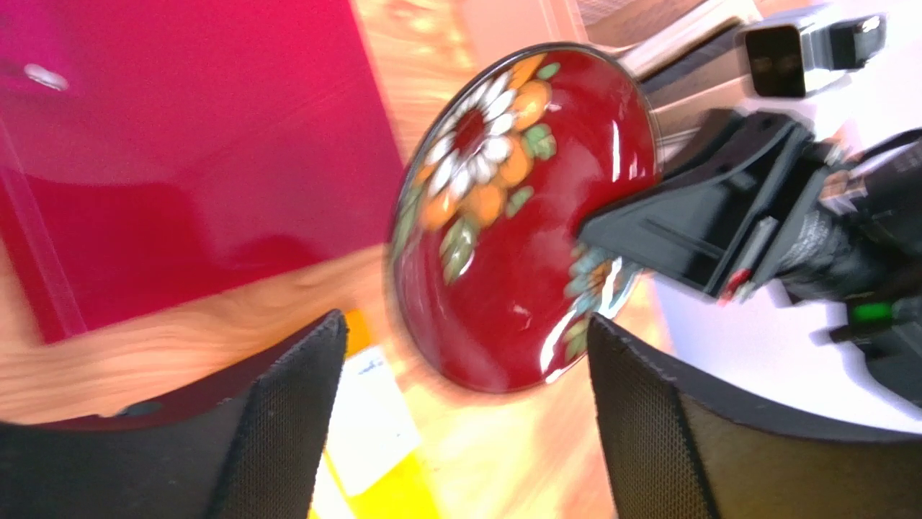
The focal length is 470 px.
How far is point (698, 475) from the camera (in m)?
0.076
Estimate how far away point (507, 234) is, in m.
0.191
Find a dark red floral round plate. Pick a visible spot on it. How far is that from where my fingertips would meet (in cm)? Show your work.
Where the fingertips would meet: at (465, 323), depth ~ 14.9 cm
Dark red floral round plate: at (536, 150), depth ~ 18.6 cm
Ahead = object depth - fingertip depth = 18.6 - 14.9 = 3.7 cm
Right of the fingertips ~ 2.8 cm
Down from the fingertips ~ -6.4 cm
Straight-line distance = sqrt(ahead**2 + right**2 + down**2) = sqrt(3.7**2 + 2.8**2 + (-6.4)**2) = 7.9 cm
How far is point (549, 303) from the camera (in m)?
0.216
